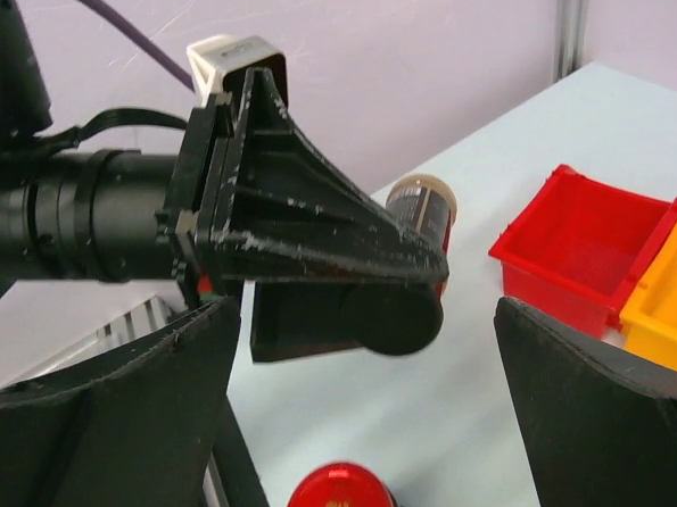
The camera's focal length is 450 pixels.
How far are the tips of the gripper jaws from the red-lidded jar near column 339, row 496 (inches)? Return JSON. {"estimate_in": 6.2}
